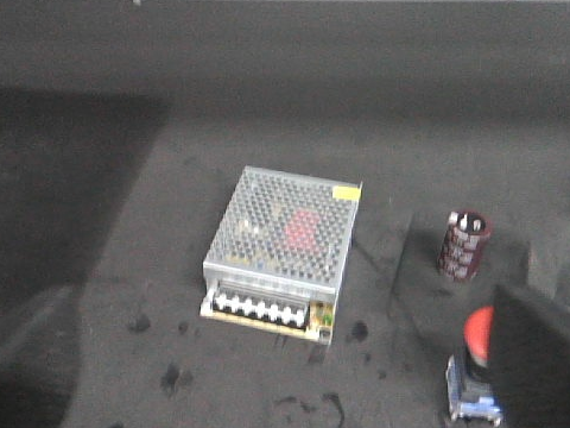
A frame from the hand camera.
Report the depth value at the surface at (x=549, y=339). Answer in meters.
~0.099 m
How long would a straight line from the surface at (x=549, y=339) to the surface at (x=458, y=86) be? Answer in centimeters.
~58.9 cm
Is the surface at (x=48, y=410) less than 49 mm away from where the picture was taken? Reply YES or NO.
NO
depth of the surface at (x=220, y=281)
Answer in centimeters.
~41.8 cm
